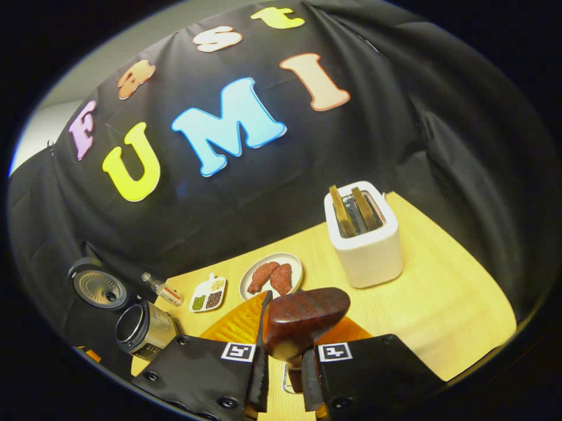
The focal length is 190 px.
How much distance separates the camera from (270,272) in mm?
517

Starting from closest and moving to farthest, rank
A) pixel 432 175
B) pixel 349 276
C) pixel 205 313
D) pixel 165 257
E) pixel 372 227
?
pixel 372 227
pixel 349 276
pixel 205 313
pixel 432 175
pixel 165 257

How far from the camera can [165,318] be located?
41.4cm

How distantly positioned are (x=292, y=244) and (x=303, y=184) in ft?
0.826

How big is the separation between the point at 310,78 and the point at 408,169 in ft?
1.893

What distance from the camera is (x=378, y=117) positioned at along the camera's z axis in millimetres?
584

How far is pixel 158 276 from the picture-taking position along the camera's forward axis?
83.8 centimetres

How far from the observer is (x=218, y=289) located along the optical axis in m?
0.555

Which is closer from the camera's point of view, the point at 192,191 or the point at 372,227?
the point at 372,227

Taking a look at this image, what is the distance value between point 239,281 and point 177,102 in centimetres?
77.8

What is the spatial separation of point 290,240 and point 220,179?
353 millimetres

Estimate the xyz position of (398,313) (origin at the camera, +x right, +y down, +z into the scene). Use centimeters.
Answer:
(21.9, 21.7, 24.7)

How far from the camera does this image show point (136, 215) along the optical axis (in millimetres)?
678

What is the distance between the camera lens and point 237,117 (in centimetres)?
57.1

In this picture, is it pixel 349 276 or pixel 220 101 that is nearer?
pixel 349 276

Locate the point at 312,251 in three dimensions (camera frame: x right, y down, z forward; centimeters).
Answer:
(9.4, 13.6, 53.8)

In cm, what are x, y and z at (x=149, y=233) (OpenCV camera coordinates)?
(-62.0, 11.6, 72.1)

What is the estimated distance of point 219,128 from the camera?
0.580 m

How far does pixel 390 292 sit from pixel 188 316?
24.82 inches

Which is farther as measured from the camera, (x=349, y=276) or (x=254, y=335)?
(x=349, y=276)

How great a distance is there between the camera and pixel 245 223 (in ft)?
2.406

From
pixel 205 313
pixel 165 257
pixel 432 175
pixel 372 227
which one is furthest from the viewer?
pixel 165 257

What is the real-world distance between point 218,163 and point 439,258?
733 millimetres
